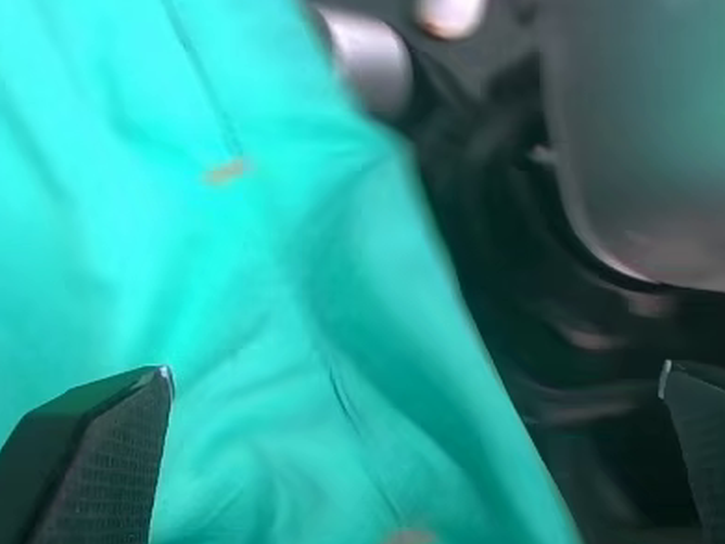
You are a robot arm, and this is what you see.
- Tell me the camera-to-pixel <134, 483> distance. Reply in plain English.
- Pixel <134, 483> appears at a camera distance of 3.4 in.
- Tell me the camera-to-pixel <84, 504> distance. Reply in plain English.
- Pixel <84, 504> appears at a camera distance of 2.8 in.
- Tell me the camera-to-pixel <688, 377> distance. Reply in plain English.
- Pixel <688, 377> appears at a camera distance of 3.9 in.
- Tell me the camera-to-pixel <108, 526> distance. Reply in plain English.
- Pixel <108, 526> appears at a camera distance of 3.1 in.
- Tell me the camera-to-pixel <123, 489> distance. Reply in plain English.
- Pixel <123, 489> appears at a camera distance of 3.3 in.
